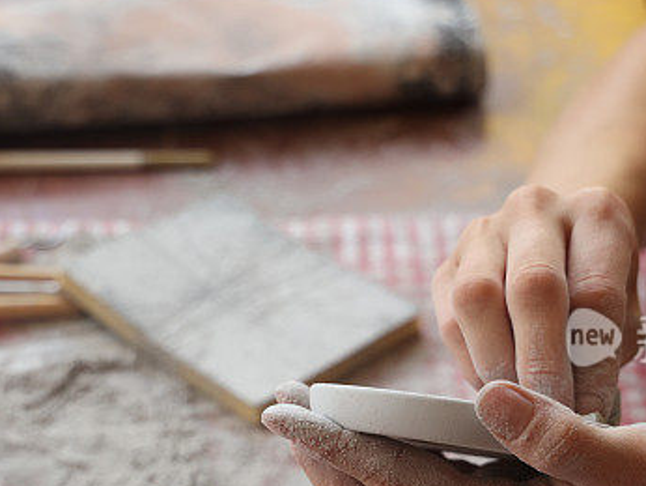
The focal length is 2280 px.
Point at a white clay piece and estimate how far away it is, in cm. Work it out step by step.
Location: (407, 417)
Edges: (312, 395), (508, 451)
Apparent size = sqrt((508 - 312)^2 + (451 - 395)^2) = 204 px
True size: about 6.8 cm
Depth = focal length * true size / apparent size = 2280 * 6.8 / 204 = 76.0 cm
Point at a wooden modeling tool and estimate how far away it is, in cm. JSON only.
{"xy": [10, 161], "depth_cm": 105.1}
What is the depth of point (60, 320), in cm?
96.4
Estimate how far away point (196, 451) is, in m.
0.901
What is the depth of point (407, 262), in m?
0.995
